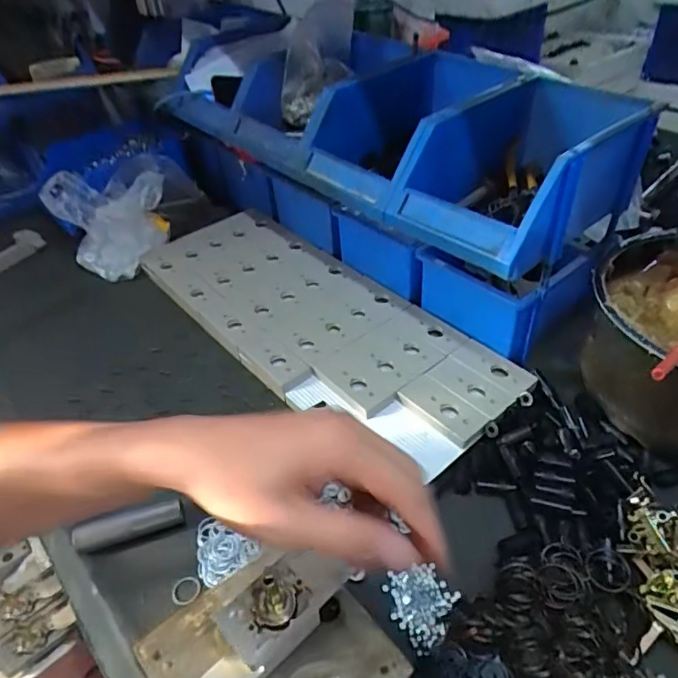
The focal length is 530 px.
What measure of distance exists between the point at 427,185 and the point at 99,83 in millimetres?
630

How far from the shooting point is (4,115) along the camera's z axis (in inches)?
35.12

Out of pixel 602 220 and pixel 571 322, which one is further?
pixel 571 322

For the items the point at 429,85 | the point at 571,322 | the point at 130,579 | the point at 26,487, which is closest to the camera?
the point at 26,487

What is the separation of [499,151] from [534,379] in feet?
0.923

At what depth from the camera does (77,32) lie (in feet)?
2.751

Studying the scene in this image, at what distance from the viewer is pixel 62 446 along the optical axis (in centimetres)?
32.9

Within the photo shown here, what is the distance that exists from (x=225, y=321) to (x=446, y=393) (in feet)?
0.976

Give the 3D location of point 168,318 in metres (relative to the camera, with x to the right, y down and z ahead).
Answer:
(-0.230, -0.028, 0.716)

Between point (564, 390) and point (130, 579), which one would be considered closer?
point (130, 579)

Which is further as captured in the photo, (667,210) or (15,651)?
(667,210)

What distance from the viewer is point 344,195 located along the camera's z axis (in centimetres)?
64.4

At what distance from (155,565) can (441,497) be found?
0.267 m

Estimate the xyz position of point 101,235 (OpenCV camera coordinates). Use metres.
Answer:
(-0.341, -0.148, 0.763)

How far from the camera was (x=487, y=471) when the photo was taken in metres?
0.512

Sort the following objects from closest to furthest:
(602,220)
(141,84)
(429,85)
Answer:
1. (602,220)
2. (429,85)
3. (141,84)

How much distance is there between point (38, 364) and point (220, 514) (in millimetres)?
503

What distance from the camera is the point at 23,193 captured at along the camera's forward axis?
2.999 ft

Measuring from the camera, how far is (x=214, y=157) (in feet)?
2.676

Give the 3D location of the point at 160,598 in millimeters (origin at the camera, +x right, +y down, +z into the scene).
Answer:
(-150, 218, 447)

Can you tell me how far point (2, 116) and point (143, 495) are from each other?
2.501ft

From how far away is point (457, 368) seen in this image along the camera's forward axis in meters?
0.603

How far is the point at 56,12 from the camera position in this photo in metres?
0.801
